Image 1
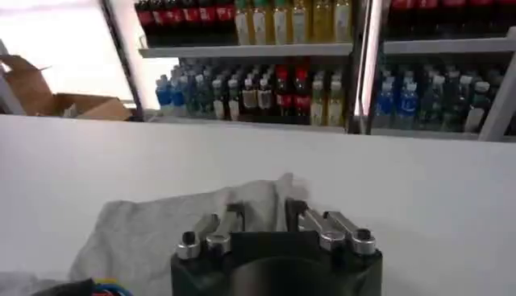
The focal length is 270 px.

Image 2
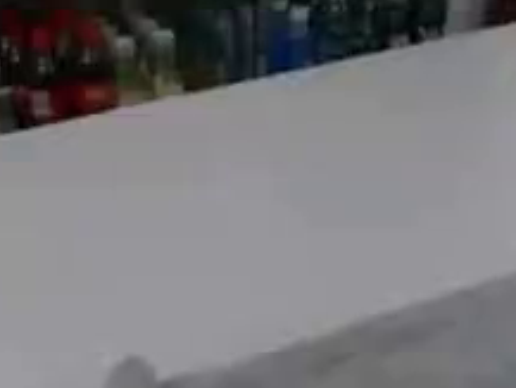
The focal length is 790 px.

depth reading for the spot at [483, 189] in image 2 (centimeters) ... 38.3
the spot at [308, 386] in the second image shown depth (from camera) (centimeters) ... 24.6
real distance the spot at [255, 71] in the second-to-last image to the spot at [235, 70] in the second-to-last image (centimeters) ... 10.3
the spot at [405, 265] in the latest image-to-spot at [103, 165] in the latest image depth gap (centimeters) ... 7.2
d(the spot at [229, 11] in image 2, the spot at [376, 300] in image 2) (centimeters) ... 97.0
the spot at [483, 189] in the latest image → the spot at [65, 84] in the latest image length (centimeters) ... 92.9
